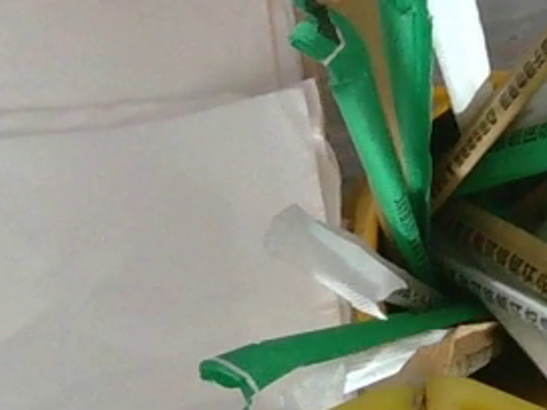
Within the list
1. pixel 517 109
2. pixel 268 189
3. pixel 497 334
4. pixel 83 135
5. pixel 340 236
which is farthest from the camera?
pixel 83 135

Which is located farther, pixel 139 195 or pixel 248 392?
pixel 139 195

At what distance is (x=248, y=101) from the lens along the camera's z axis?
280 millimetres

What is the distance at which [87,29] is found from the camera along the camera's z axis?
30.5cm

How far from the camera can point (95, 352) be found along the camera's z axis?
0.292 metres

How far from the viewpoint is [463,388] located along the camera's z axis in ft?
0.284

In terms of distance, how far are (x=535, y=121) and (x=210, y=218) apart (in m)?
0.131

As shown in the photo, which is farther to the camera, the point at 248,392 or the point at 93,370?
the point at 93,370

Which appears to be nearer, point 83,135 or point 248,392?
point 248,392

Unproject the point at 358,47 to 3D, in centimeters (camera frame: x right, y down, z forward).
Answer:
(1.5, -2.7, 13.3)

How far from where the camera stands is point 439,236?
9.50 inches

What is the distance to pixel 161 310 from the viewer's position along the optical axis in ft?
0.942

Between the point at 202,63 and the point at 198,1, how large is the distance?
0.96 inches

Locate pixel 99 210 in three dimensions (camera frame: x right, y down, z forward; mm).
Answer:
(-61, 1, 297)

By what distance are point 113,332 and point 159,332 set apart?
1.7cm

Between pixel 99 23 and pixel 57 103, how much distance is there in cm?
3.4

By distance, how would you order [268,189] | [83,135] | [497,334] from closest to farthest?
[497,334], [268,189], [83,135]

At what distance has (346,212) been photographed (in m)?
0.278

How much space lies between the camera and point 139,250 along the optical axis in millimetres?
292

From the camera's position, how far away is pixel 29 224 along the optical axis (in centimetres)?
29.9

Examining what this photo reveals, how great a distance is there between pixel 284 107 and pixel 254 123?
0.012 metres

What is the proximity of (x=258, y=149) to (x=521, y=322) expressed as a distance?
0.112 meters

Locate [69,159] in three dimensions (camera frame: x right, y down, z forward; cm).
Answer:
(-7.2, -1.7, 30.1)
